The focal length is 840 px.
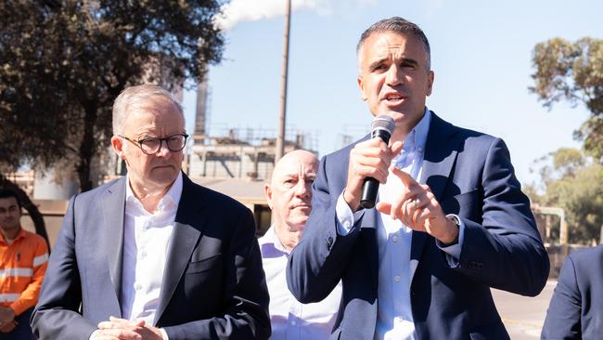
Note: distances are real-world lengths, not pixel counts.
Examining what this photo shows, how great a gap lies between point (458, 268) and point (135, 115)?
1.64 metres

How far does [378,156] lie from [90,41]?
55.0 ft

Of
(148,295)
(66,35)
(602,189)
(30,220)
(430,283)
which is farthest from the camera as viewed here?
(602,189)

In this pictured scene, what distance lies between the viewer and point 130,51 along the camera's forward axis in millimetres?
18969

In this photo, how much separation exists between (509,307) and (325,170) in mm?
20429

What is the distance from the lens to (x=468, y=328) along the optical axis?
286 cm

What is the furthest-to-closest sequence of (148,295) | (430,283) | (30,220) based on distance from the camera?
(30,220) > (148,295) > (430,283)

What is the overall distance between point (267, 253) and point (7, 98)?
14470mm

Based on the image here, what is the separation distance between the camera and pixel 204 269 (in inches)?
143

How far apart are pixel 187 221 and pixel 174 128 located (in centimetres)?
42

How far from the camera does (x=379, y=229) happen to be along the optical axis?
9.95 feet

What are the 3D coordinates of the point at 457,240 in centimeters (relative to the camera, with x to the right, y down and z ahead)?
(50, 23, 271)

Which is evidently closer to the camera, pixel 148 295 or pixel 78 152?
pixel 148 295

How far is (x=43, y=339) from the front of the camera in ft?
12.1

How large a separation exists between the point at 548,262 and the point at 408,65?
0.85 meters

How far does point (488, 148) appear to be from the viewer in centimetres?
299

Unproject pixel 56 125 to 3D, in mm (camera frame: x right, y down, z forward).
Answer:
(-5556, -998, 19047)

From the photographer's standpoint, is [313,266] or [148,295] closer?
[313,266]

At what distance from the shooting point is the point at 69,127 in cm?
1978

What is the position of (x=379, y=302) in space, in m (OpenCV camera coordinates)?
(0.28, 0.47, 2.98)

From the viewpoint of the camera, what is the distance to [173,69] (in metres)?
20.4

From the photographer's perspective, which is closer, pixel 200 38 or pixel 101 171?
pixel 200 38

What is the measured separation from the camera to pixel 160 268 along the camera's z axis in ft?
12.0
